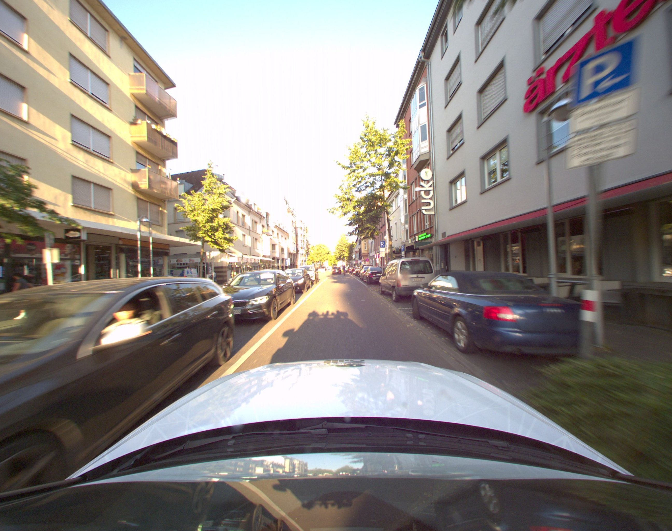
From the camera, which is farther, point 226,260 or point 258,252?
point 258,252

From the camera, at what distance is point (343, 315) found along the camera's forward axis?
25.3 ft

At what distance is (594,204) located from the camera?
15.3ft

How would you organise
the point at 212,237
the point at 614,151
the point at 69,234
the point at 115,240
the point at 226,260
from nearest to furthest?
the point at 614,151 → the point at 69,234 → the point at 115,240 → the point at 212,237 → the point at 226,260

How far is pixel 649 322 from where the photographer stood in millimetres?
5339

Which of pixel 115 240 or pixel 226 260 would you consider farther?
pixel 226 260

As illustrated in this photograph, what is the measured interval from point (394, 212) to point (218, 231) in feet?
65.3

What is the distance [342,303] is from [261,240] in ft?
116

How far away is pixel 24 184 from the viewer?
22.0 feet

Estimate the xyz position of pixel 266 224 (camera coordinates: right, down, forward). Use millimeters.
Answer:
(-14312, -7482, 48722)

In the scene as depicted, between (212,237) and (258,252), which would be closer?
(212,237)

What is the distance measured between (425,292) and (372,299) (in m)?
5.05

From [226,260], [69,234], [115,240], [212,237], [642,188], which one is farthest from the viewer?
[226,260]

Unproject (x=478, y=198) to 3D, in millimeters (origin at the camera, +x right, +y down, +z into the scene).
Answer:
(6595, -3069, 11997)

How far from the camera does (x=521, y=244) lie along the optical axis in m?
9.57

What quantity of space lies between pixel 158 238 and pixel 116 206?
277 cm

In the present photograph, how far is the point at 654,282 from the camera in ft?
17.7

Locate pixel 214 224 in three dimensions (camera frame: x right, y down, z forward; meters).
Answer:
(-8.49, -2.63, 16.88)

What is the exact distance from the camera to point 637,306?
5.69 meters

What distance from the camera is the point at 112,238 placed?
46.7 ft

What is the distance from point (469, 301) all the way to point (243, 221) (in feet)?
118

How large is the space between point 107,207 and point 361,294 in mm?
15287

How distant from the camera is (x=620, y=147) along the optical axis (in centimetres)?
226
